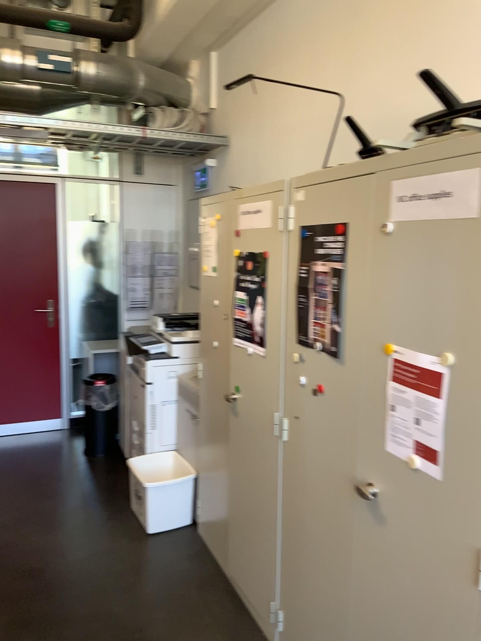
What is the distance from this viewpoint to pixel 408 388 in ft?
4.40

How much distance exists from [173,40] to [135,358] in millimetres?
2189

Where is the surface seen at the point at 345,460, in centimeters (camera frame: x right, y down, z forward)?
(32, 45, 163)

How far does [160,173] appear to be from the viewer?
15.6 feet

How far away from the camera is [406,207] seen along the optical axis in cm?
132

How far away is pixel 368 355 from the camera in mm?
1509

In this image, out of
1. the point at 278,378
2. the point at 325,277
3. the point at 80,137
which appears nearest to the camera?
the point at 325,277

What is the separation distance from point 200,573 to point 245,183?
2283 mm

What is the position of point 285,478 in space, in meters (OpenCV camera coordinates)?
(0.17, 0.62, 2.00)

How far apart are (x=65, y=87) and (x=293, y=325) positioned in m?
2.46

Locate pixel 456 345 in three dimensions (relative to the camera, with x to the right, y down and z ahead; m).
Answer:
(0.49, 0.07, 1.20)

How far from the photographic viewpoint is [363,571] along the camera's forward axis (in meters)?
1.56

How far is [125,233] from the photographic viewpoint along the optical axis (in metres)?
4.73

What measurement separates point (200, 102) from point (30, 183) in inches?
60.1

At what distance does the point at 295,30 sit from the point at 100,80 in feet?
4.41

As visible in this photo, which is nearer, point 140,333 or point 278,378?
point 278,378

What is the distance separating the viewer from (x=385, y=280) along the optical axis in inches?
55.9

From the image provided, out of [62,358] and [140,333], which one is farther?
[62,358]

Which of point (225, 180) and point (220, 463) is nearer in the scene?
point (220, 463)

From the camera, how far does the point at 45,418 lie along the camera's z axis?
4691 millimetres

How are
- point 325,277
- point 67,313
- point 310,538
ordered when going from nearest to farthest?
point 325,277, point 310,538, point 67,313

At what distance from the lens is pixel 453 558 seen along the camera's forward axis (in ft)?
4.03

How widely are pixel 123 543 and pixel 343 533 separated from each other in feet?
5.55
